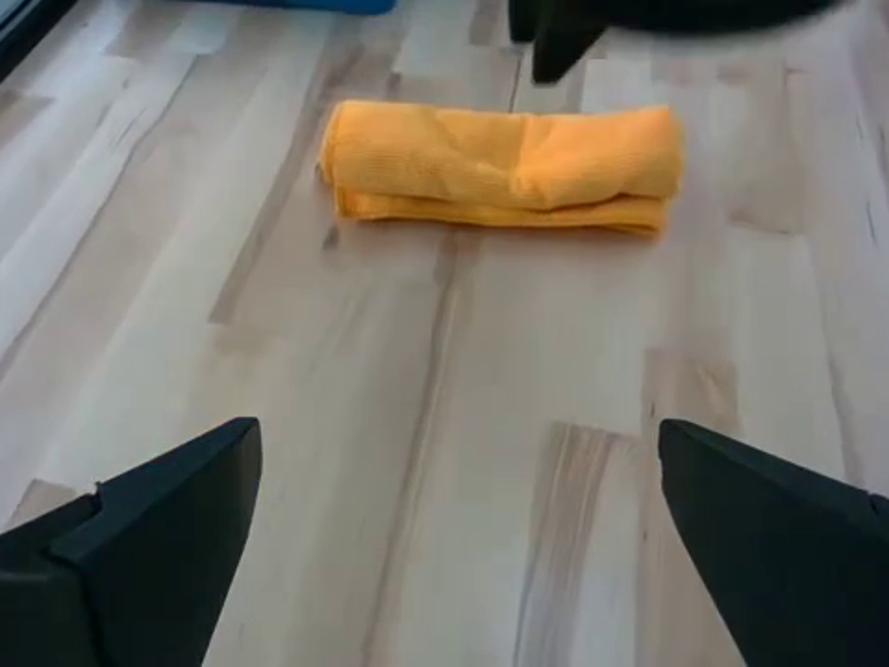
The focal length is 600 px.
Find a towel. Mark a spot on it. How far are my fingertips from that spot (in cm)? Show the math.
Where the fingertips would meet: at (462, 444), depth: about 11.0 cm
Towel: at (428, 163), depth: about 32.2 cm
Forward = object depth - fingertip depth = 32.2 - 11.0 = 21.2 cm
Right of the fingertips: about 0.2 cm
Down from the fingertips: about -11.4 cm
Total distance = sqrt(forward^2 + right^2 + down^2) = sqrt(21.2^2 + 0.2^2 + (-11.4)^2) = 24.1 cm
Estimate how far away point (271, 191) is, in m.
0.359
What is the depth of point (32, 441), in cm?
27.9
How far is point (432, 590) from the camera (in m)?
0.241
